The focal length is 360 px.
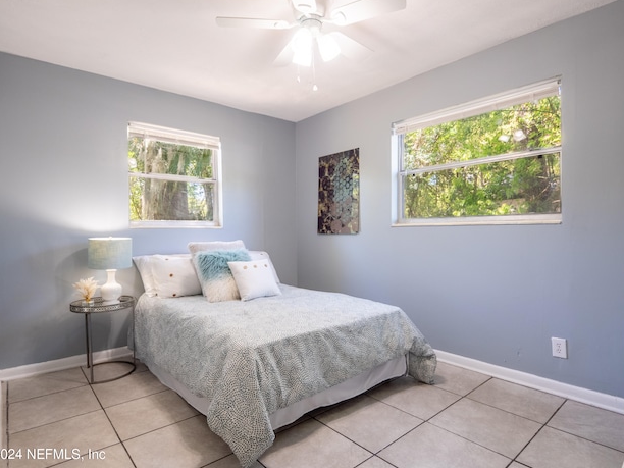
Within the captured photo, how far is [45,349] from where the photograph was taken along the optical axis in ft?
8.91

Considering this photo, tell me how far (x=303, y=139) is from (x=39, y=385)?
10.9ft

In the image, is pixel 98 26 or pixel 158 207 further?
pixel 158 207

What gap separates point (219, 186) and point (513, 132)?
2.68 meters

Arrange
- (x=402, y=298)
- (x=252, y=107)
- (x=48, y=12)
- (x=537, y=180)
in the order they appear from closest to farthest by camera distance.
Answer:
(x=48, y=12) < (x=537, y=180) < (x=402, y=298) < (x=252, y=107)

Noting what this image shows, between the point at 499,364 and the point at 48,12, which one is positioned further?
the point at 499,364

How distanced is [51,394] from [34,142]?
1.83m

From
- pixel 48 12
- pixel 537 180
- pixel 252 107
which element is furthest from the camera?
pixel 252 107

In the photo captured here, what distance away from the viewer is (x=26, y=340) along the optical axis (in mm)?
2643

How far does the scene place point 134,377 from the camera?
2629 mm

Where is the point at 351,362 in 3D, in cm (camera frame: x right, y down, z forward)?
(23, 76, 211)

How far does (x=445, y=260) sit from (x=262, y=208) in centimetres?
204

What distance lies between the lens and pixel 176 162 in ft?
11.4

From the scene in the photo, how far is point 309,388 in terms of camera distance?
1.87 metres

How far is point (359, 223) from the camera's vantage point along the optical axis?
355cm

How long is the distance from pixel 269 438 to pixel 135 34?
258 centimetres

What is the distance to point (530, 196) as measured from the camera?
254 centimetres

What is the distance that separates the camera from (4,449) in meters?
1.74

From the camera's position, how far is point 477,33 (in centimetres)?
241

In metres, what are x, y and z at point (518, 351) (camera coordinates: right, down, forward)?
(1.45, 0.82, 2.52)

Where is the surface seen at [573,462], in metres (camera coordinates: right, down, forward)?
(1.21, 1.05, 1.66)

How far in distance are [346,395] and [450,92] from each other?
2.39 m

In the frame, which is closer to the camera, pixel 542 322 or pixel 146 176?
pixel 542 322
